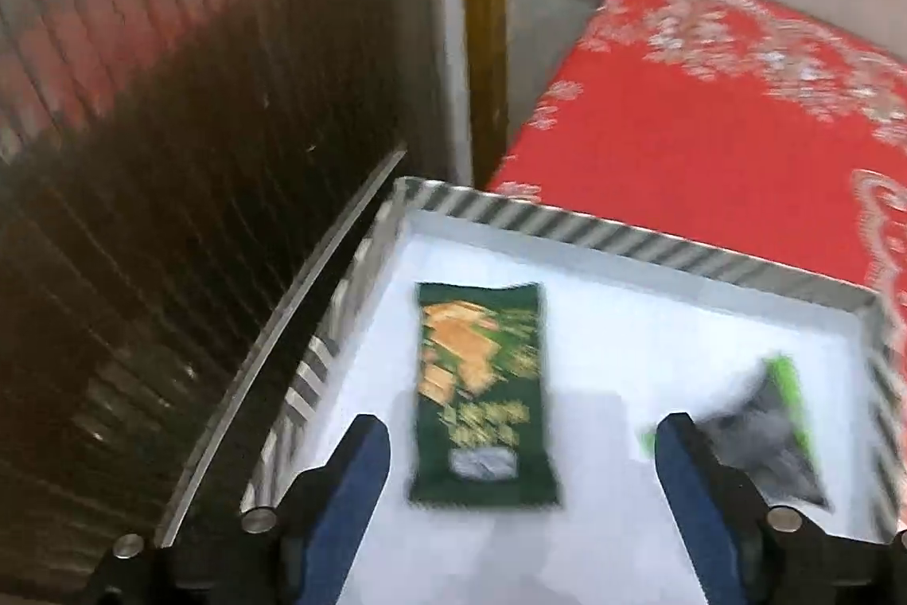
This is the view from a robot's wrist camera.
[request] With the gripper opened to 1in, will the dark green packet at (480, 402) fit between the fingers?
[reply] no
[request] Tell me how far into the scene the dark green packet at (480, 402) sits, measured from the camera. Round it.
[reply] 18cm
